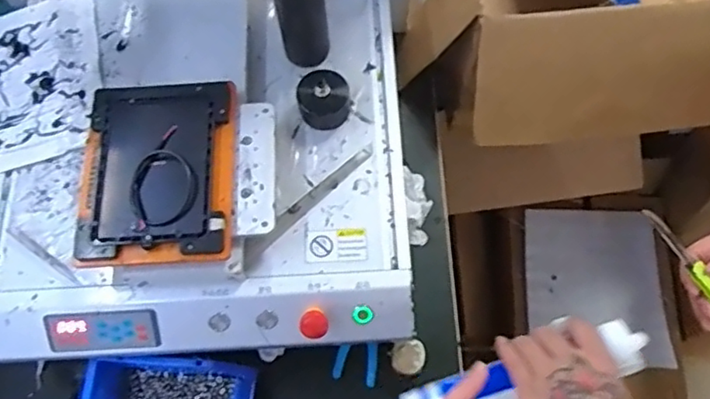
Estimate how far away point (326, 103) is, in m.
0.65
